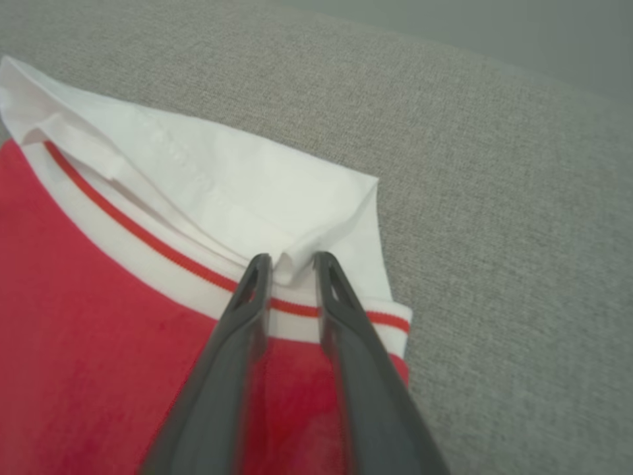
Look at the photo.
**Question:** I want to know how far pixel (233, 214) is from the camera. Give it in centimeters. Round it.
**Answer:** It's 11 cm away.

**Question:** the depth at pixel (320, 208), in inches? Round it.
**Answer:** Roughly 5 in from the viewpoint.

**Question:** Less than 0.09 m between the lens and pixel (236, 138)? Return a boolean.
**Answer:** False

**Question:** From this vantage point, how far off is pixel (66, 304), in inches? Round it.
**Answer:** About 4 in from the camera.

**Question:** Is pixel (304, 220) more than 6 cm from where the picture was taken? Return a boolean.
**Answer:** True

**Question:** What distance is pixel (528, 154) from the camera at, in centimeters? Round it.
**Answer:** 15 cm.

